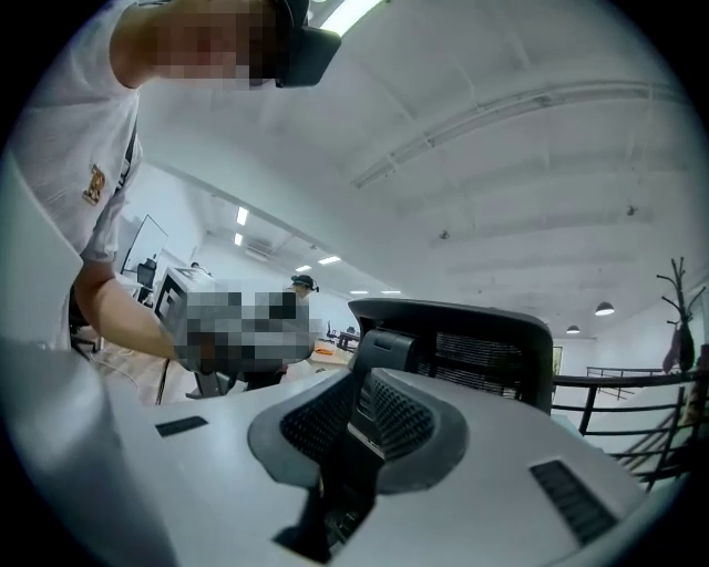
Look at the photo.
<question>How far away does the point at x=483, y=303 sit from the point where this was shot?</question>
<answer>5947 millimetres</answer>
